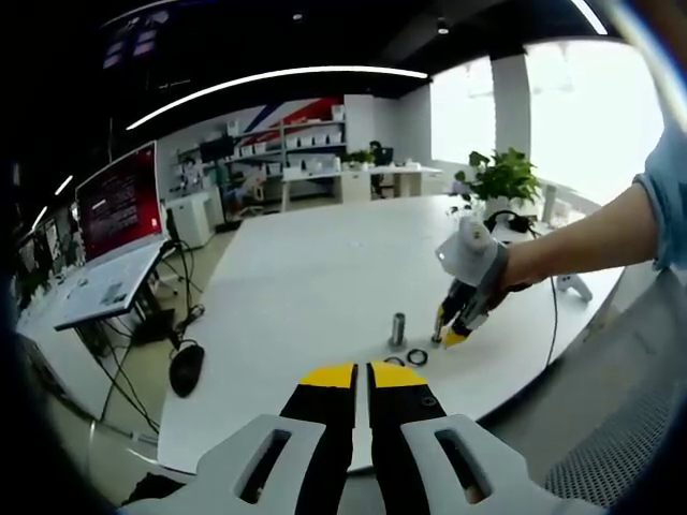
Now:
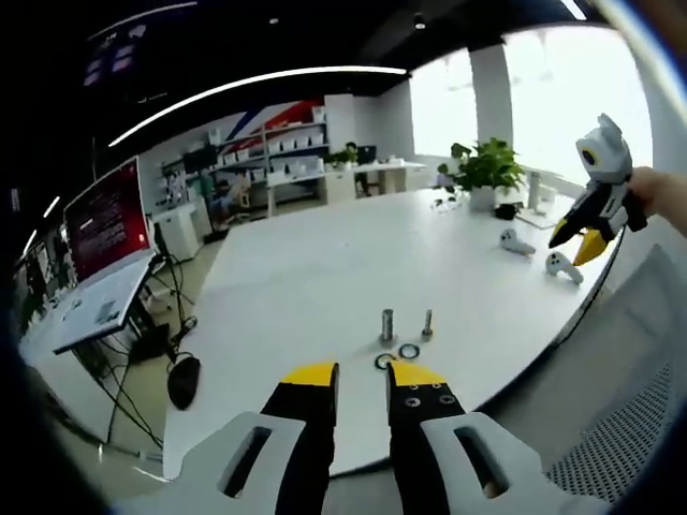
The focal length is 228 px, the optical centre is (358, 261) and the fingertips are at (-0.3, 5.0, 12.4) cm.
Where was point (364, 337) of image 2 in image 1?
[373, 339]
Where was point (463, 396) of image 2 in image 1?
[465, 406]
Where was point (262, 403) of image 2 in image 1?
[280, 405]
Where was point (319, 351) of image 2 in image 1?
[327, 350]
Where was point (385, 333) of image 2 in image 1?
[395, 336]
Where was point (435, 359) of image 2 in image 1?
[441, 367]
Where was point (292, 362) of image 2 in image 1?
[302, 360]
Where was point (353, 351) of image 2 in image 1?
[362, 352]
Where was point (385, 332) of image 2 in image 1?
[396, 335]
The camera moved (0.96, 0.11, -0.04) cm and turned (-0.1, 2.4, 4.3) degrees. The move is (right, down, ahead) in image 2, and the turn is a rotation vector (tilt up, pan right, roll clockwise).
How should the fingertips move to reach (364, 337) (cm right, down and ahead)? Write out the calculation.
Match in image 1: (373, 339)
Lens distortion: small
Corrected for the turn = (373, 339) rotated by (0.1, -2.4, -4.3) degrees = (369, 337)
Parallax in x = 369 - 364 = 5 px, too small to triangulate
Depth by eye ~ 37.9 cm
Right of the camera ~ 1.1 cm
Down from the camera ~ 13.1 cm
Offset = (right, down, depth) - fingertips = (1.1, 13.1, 37.9) - (-0.3, 5.0, 12.4) = (1.4, 8.1, 25.5) cm
Between the fingers? no
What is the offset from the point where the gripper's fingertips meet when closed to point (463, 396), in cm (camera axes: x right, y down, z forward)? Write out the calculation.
Match in image 1: (465, 406)
Lens distortion: too large to triangulate
Depth by eye ~ 25.0 cm
Right of the camera ~ 14.5 cm
Down from the camera ~ 18.6 cm
Offset = (right, down, depth) - fingertips = (14.5, 18.6, 25.0) - (-0.3, 5.0, 12.4) = (14.8, 13.6, 12.6) cm
Between the fingers? no
